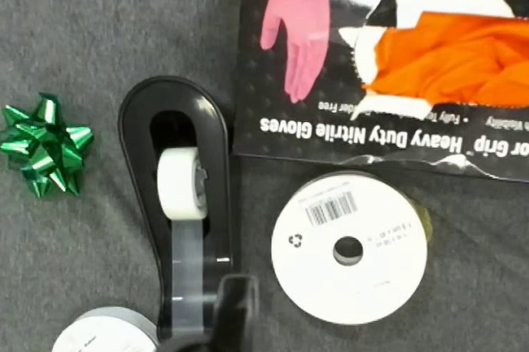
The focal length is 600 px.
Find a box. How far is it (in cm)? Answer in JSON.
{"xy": [479, 137], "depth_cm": 32.3}
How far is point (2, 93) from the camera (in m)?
0.40
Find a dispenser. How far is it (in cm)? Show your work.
Location: (219, 206)
Opposite edges: (142, 213), (229, 194)
Size in pixels = √((229 − 142)² + (213 − 194)²) = 89 px
True size ≈ 5.5 cm
Distance = focal length × true size / size in pixels = 600 × 5.5 / 89 = 37.1 cm
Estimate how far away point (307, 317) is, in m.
0.42
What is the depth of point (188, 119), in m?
0.34
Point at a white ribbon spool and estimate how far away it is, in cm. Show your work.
Location: (349, 284)
Opposite edges: (281, 210), (417, 289)
Size in pixels = √((417 − 281)² + (289 − 210)²) = 157 px
True size ≈ 10.2 cm
Distance = focal length × true size / size in pixels = 600 × 10.2 / 157 = 39.0 cm
